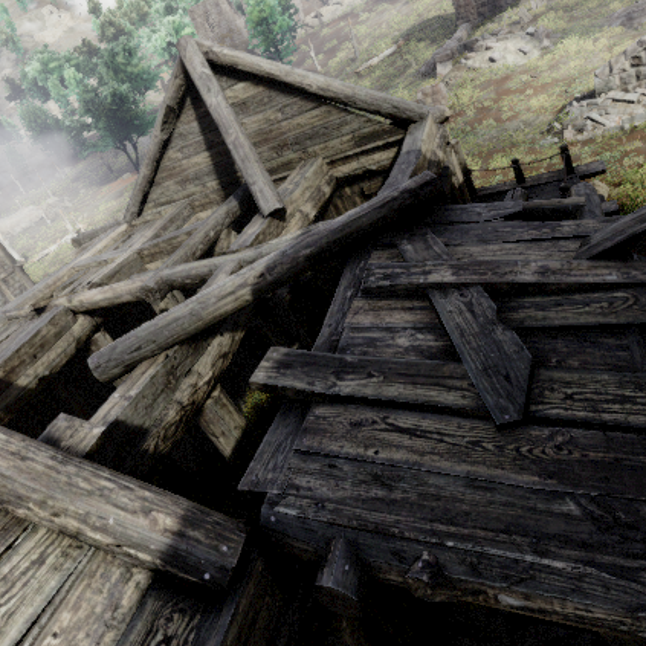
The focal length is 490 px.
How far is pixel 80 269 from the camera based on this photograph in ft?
38.3

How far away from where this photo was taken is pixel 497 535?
2.90 m

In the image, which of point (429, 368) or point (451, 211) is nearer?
point (429, 368)

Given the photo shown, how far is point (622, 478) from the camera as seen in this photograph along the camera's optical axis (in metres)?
3.01

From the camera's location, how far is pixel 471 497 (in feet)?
10.2

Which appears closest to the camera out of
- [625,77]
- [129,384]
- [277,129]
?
[129,384]

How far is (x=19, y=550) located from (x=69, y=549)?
306 millimetres

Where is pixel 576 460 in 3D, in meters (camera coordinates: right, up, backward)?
(1.58, -0.85, -3.15)

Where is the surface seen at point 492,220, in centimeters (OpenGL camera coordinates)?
(200, 122, -583)

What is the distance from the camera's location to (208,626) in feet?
9.27

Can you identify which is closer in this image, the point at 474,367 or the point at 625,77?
the point at 474,367

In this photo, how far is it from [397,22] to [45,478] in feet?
190

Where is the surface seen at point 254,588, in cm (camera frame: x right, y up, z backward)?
(-42, -160, -300)

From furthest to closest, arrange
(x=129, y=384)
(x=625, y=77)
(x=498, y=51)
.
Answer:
(x=498, y=51), (x=625, y=77), (x=129, y=384)

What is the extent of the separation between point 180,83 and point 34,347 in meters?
6.44

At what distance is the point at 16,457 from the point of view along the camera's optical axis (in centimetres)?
311

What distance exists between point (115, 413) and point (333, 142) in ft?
25.4

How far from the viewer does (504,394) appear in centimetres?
357

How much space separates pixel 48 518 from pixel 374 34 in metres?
58.1

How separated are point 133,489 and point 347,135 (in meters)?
9.09

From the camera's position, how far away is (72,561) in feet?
9.93

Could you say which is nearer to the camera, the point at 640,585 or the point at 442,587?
the point at 640,585

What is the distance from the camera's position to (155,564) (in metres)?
2.95
